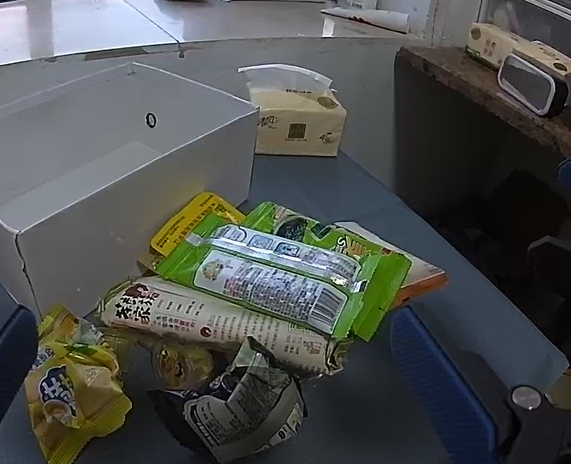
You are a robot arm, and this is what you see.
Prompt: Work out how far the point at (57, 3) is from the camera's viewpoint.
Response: The camera is 73.1 cm from the point at (57, 3).

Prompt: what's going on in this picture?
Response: a bunch of snack packets and crumpled wrappers are piled on a dark grey surface next to an open white box, with a tissue pack behind them and parts of a gripper at the edges.

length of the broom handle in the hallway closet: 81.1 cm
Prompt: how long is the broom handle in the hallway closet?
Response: the broom handle is 81.1 cm long.

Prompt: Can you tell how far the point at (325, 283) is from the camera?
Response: 29.3 cm or so.

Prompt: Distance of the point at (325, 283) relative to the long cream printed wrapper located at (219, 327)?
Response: Around 7.7 cm.

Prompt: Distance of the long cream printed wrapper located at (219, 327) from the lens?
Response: It's 27.9 cm away.

